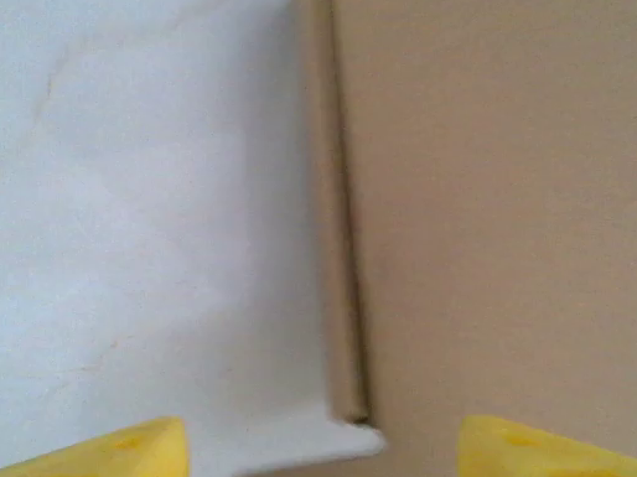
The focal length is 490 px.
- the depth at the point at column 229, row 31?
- Looks like 0.193 meters.
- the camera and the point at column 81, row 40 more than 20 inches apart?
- No.
